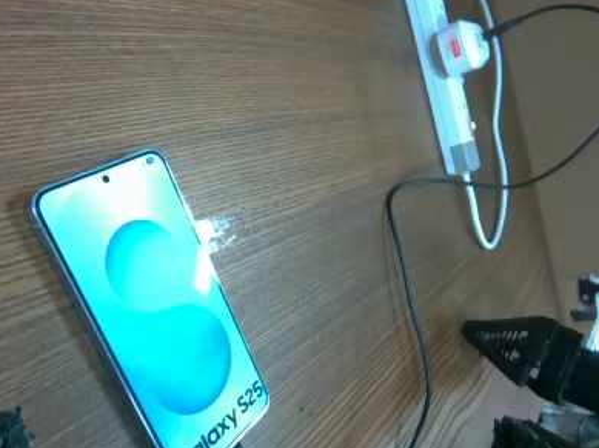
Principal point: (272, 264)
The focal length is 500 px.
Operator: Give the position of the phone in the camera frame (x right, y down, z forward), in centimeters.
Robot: (-6.7, -1.9, 21.3)
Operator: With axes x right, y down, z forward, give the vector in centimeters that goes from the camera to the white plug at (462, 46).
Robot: (19.0, -21.5, 49.0)
